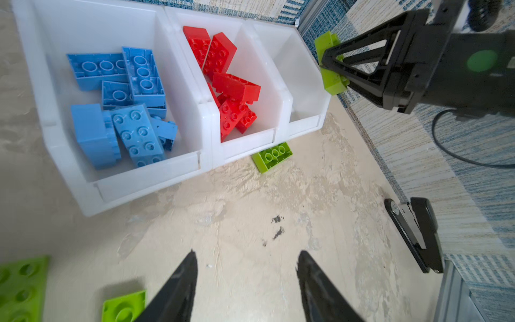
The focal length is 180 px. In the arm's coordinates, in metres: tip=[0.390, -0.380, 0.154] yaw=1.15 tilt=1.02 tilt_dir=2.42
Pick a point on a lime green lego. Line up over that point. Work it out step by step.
Lime green lego: pixel (269, 158)
Spot straight below the gripper: (191, 258)
Offset right in the image ≈ 0.097 m
Offset up in the image ≈ 0.129 m
Image right, in the arm's axes = (cos(yaw), sin(yaw)) = (cos(1.15), sin(1.15)) = (0.408, 0.913)
Image up, in the arm's axes = (-sin(yaw), cos(yaw)) = (-0.913, 0.408)
Move = offset right · image right + offset up · image up = 0.097 · (0.408, 0.913) + 0.129 · (-0.913, 0.408) = (-0.078, 0.141) m
New position = tip + move = (0.390, -0.380) + (-0.078, 0.141) = (0.312, -0.239) m
Distance to move = √((-0.078)² + 0.141²) = 0.161 m
Lined up before moving (within 0.02 m)? 0.161 ≥ 0.02, so no
